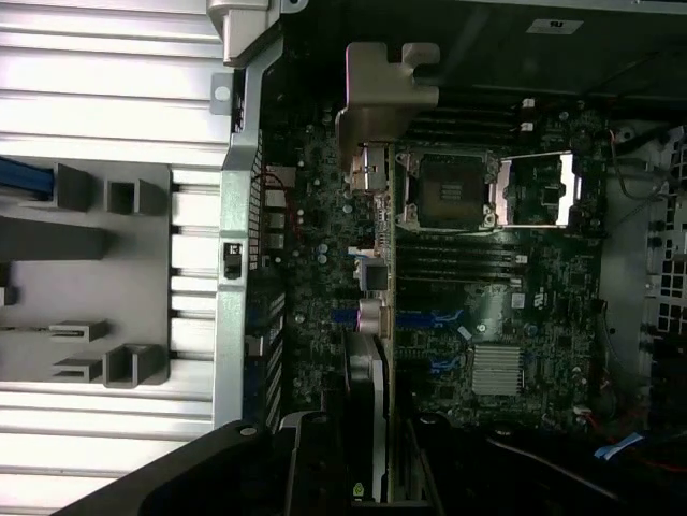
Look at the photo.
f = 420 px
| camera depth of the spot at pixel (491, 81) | 14.2 inches |
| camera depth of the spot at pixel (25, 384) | 15.9 inches |
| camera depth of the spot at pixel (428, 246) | 15.0 inches |
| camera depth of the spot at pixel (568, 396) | 15.2 inches |
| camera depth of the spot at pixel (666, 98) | 14.4 inches |
